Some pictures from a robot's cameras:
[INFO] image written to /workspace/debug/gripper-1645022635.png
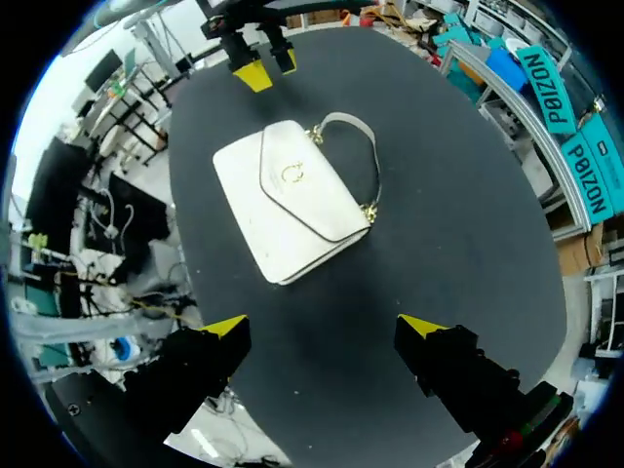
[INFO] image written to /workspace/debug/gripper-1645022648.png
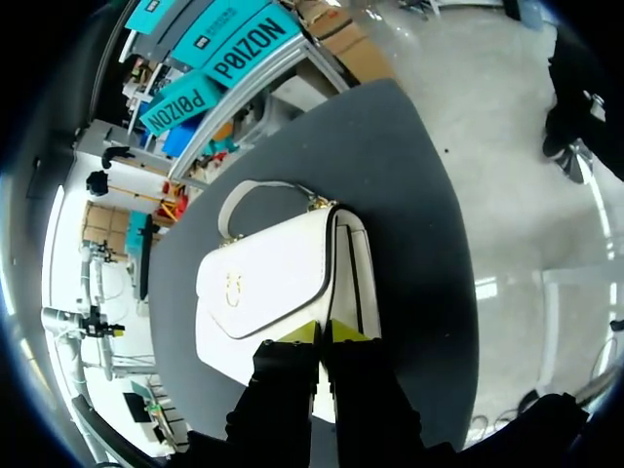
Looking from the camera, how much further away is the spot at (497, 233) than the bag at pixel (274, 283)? 466 millimetres
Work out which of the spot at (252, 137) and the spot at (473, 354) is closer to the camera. the spot at (473, 354)
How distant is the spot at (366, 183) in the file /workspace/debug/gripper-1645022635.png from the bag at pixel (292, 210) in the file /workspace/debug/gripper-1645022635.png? 123 millimetres
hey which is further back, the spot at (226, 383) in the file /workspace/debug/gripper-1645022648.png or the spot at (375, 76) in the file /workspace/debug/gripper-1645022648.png the spot at (375, 76) in the file /workspace/debug/gripper-1645022648.png
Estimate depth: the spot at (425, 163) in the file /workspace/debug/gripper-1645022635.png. 289 millimetres
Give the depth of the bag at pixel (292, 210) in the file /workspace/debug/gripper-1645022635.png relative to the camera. 225 millimetres
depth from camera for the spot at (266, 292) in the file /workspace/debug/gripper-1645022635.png 265 millimetres
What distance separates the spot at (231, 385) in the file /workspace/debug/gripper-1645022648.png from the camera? 239 millimetres
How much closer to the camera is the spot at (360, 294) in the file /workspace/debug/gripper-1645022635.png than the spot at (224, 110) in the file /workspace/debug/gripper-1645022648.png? 357 millimetres
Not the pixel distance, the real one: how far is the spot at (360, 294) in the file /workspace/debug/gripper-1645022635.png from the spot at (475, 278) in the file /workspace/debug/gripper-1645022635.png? 184 millimetres
